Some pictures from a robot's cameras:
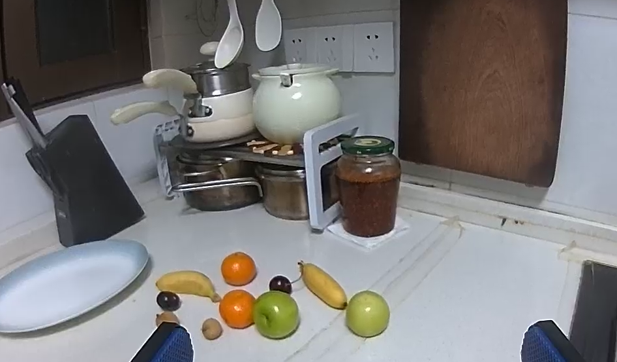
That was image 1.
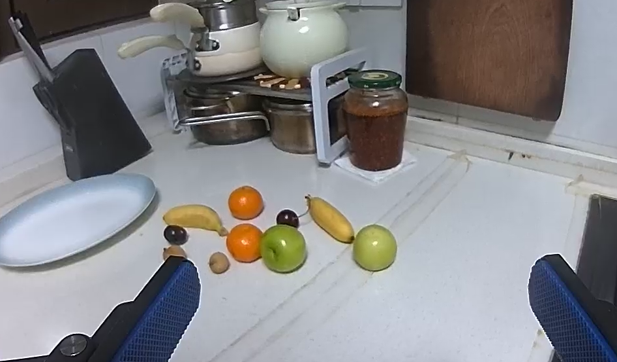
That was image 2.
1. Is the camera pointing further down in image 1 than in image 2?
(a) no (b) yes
a
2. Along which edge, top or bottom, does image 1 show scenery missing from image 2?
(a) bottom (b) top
b
